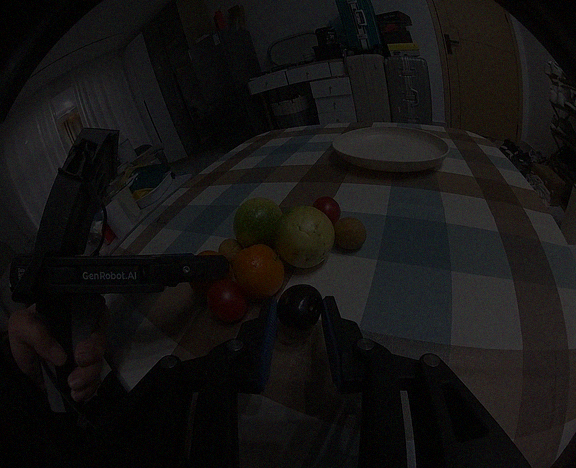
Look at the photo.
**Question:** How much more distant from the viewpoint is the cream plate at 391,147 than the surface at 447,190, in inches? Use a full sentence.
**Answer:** From the camera, the cream plate at 391,147 is more distant than the surface at 447,190 by 4.5in.

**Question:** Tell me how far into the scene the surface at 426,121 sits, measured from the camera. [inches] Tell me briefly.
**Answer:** The surface at 426,121 appears at a camera distance of 51.3in.

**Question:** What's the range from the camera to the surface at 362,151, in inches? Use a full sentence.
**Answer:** Judging by eye, the surface at 362,151 is 13.3in from the camera.

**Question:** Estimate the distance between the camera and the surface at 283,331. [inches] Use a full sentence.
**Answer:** Looking through the camera, the surface at 283,331 is about 5.8in away.

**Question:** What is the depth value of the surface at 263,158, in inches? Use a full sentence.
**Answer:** The surface at 263,158 has a depth from the camera of 16.8in.

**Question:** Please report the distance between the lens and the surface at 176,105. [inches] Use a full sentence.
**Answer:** Judging by eye, the surface at 176,105 is 81.1in from the camera.

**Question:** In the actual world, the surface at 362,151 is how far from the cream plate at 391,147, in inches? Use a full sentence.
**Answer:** The Euclidean distance from the surface at 362,151 to the cream plate at 391,147 measures 2.1in.

